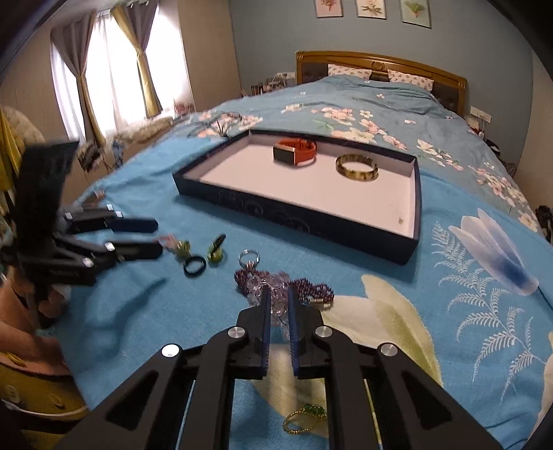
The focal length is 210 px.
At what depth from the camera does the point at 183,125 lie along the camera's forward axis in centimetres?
94.0

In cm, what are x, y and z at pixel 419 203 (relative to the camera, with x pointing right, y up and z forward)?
(14.2, 3.6, 17.6)

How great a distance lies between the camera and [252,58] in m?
2.005

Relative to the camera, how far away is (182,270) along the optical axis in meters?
0.183

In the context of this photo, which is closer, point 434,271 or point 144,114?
point 434,271

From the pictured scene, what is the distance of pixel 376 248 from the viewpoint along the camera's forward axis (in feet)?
0.552

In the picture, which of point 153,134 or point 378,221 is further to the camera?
point 153,134

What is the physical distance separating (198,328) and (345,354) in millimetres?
120

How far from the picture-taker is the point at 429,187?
0.236 metres

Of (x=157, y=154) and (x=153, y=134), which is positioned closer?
(x=157, y=154)

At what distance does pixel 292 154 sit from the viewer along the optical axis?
28.4cm

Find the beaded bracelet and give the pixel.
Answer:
(277,284)

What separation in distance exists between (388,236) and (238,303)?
129 millimetres

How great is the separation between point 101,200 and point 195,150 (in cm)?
22.3

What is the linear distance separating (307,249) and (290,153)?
163 millimetres

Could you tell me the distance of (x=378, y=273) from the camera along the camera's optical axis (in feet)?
0.532

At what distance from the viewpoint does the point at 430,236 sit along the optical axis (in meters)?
0.182

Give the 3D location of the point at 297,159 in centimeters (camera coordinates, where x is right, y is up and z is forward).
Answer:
(2.9, 11.5, 28.8)
